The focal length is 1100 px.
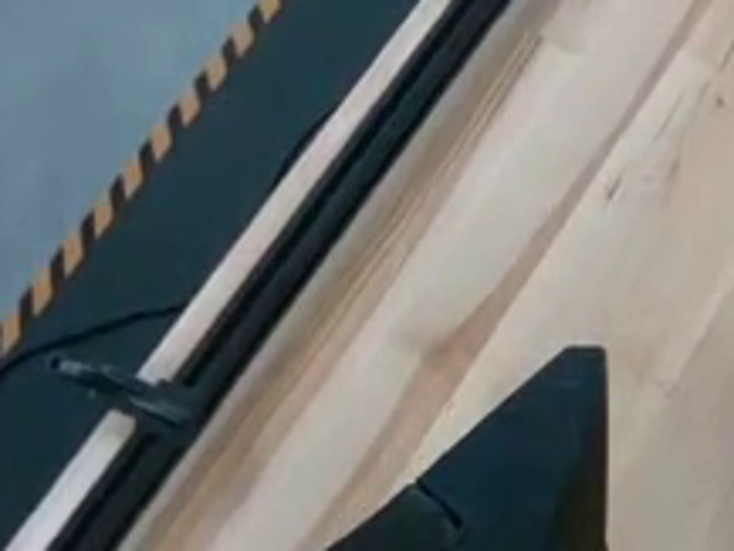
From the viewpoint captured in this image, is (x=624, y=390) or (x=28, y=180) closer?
(x=624, y=390)

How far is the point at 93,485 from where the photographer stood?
0.544 meters

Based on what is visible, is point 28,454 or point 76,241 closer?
point 28,454

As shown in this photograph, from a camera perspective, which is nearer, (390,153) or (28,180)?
(390,153)

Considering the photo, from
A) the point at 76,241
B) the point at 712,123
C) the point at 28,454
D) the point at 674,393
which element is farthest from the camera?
the point at 76,241

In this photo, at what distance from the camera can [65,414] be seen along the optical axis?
5.039 ft

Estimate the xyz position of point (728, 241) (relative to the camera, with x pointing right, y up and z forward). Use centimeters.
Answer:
(17.7, 1.6, 51.5)

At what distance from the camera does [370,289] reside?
559mm

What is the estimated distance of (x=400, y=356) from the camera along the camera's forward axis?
542 mm

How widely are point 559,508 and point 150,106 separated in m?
1.686

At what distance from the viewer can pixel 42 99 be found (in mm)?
1758

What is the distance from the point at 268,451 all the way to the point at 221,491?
2.8cm

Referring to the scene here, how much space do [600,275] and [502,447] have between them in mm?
459

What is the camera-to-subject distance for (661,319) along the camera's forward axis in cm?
51.3

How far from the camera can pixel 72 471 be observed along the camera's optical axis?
558 millimetres

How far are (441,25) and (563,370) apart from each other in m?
0.512

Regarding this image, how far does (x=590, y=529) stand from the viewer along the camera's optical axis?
84 mm

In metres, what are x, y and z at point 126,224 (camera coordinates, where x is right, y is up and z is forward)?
(-0.320, 0.074, 1.635)

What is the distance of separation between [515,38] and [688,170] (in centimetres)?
12.3

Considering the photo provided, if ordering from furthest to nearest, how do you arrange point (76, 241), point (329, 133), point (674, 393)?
1. point (76, 241)
2. point (329, 133)
3. point (674, 393)

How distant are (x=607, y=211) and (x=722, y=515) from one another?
15.8 centimetres

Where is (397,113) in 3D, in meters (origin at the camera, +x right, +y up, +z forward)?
(0.018, 0.085, 0.579)

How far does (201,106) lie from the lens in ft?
5.495
